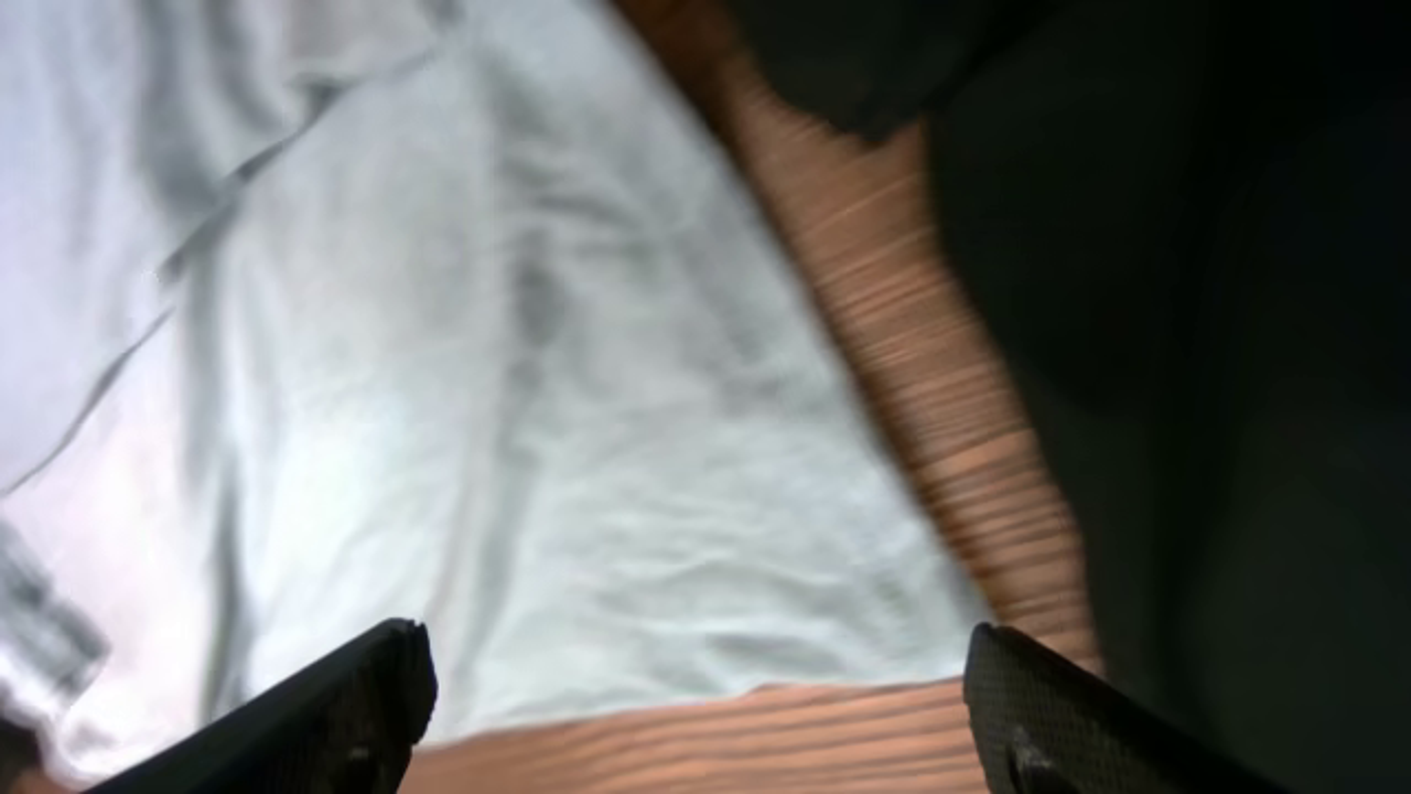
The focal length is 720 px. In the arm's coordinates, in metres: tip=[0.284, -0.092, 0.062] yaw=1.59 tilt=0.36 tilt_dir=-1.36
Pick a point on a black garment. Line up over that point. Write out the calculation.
Black garment: pixel (1173, 133)
Spot straight below the gripper: (816, 405)
Offset right in the image ≈ 0.048 m
Offset up in the image ≈ 0.061 m
Image right, in the arm's axes = (cos(yaw), sin(yaw)) = (cos(1.59), sin(1.59)) = (-0.019, 1.000)
Image up, in the arm's axes = (-sin(yaw), cos(yaw)) = (-1.000, -0.019)
Move = offset right × image right + offset up × image up = 0.048 × (-0.019, 1.000) + 0.061 × (-1.000, -0.019) = (-0.062, 0.047) m
Goal = tip + move = (0.284, -0.092) + (-0.062, 0.047) = (0.222, -0.045) m
Length of the move = √((-0.062)² + 0.047²) = 0.078 m
Lined up to begin with (within 0.02 m)? 0.078 ≥ 0.02, so no
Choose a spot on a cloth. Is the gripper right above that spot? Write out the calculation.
Cloth: pixel (472, 415)
Spot straight below the gripper: (816, 405)
Offset right in the image ≈ -0.095 m
Offset up in the image ≈ -0.024 m
Image right, in the arm's axes = (cos(yaw), sin(yaw)) = (cos(1.59), sin(1.59)) = (-0.019, 1.000)
Image up, in the arm's axes = (-sin(yaw), cos(yaw)) = (-1.000, -0.019)
Move = offset right × image right + offset up × image up = -0.095 × (-0.019, 1.000) + (-0.024) × (-1.000, -0.019) = (0.026, -0.095) m
Goal = tip + move = (0.284, -0.092) + (0.026, -0.095) = (0.310, -0.187) m
Length of the move = √(0.026² + (-0.095)²) = 0.098 m
Lined up (within 0.02 m)? 0.098 ≥ 0.02, so no
